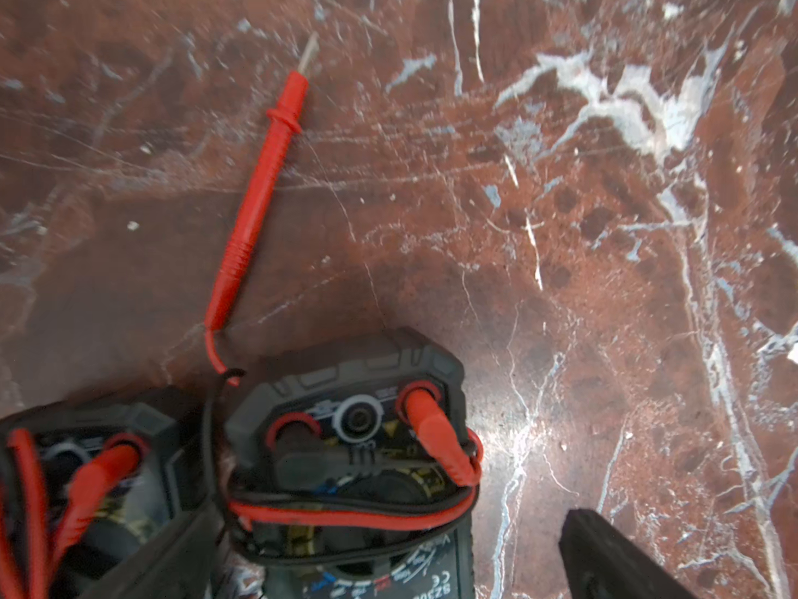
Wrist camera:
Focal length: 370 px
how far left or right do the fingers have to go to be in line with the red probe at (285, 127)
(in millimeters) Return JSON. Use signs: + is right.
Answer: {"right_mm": -35}
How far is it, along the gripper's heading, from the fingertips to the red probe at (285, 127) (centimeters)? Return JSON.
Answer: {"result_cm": 8.0}
